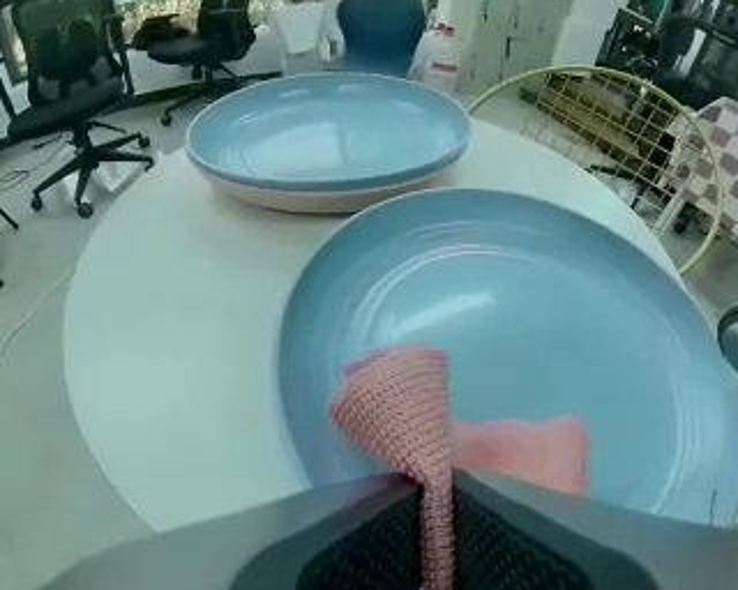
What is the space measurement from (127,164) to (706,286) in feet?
9.641

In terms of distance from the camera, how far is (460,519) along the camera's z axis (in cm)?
8.4

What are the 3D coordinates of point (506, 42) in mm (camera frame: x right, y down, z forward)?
(994, -1986, 2223)

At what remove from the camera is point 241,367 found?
0.181 meters

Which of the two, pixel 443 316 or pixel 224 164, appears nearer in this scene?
pixel 443 316

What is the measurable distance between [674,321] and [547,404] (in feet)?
0.371

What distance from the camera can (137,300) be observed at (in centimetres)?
21.1

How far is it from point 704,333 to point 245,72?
294.1 cm

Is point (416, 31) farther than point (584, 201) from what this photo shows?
Yes

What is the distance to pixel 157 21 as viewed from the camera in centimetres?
183.3

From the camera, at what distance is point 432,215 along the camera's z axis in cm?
22.5

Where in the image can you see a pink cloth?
(471,445)

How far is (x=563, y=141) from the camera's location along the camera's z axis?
6.652 feet

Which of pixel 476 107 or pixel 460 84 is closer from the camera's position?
pixel 476 107

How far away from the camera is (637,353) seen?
7.05 inches

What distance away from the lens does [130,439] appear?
15.6 centimetres

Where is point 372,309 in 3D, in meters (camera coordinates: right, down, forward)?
(0.002, 0.009, 0.204)

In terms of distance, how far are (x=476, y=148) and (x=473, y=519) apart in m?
0.356
